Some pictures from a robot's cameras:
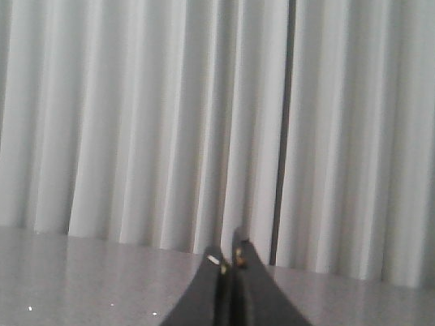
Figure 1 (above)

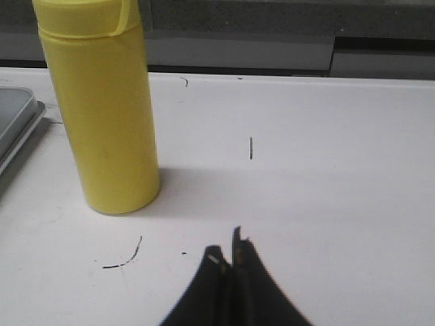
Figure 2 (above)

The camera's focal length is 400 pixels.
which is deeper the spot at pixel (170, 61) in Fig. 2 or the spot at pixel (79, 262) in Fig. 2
The spot at pixel (170, 61) in Fig. 2.
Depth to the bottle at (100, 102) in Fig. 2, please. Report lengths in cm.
About 25.6 cm.
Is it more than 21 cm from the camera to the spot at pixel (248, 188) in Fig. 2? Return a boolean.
True
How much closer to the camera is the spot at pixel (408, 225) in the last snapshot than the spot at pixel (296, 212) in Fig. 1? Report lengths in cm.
85.3 cm.
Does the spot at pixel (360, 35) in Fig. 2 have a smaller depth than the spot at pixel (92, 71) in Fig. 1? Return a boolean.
True
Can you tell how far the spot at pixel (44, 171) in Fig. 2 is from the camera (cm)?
About 36.6 cm.
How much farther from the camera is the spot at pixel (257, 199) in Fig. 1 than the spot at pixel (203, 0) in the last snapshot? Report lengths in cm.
70.8 cm.
